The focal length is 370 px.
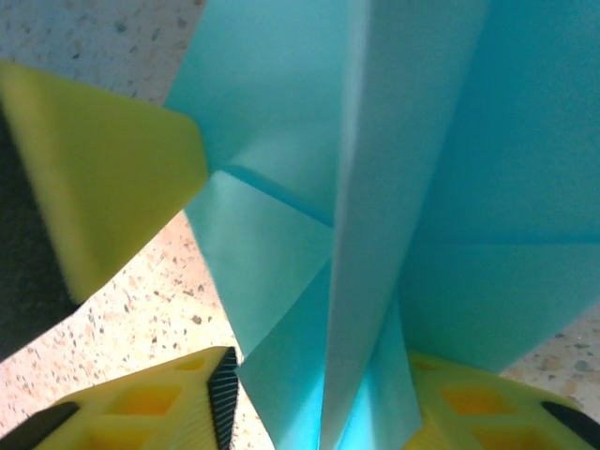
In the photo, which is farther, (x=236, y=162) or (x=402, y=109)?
(x=236, y=162)

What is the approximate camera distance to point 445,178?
7.9cm

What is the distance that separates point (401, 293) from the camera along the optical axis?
88 mm

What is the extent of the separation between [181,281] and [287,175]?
54mm

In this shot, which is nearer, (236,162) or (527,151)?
(527,151)

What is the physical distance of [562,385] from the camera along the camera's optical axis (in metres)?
0.09

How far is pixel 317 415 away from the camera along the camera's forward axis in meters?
0.09

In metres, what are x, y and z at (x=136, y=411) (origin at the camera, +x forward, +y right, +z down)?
(0.069, -0.031, 0.035)

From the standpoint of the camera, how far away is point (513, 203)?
75mm

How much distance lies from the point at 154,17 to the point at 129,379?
0.09 meters

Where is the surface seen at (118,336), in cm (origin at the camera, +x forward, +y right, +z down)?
(13.8, -6.9, 4.1)

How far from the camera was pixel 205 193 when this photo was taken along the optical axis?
10.2 cm

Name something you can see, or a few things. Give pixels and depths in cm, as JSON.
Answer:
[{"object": "blurred yellow wedge", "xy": [103, 170], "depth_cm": 5.7}]

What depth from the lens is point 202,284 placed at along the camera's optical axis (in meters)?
0.12

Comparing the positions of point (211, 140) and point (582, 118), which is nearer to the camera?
point (582, 118)

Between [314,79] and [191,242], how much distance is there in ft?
0.20

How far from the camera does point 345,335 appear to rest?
78 mm
